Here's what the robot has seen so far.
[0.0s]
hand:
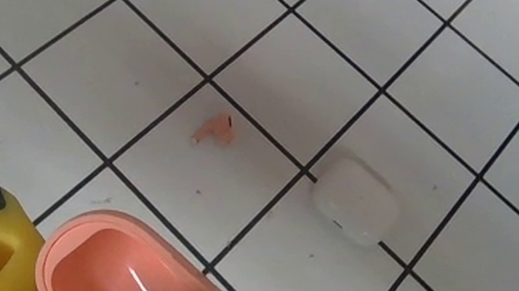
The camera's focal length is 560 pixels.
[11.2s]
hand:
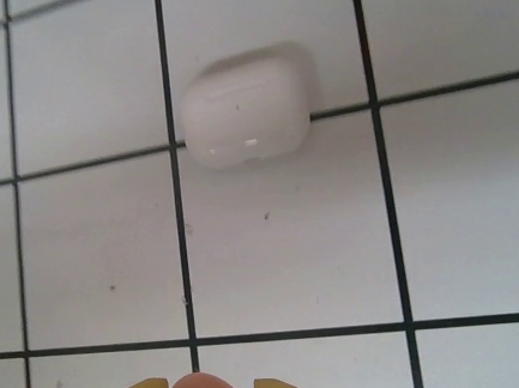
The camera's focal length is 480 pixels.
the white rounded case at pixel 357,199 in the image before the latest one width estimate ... 5.9 centimeters
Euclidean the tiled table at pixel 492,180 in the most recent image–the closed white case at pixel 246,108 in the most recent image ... 10.9 centimeters
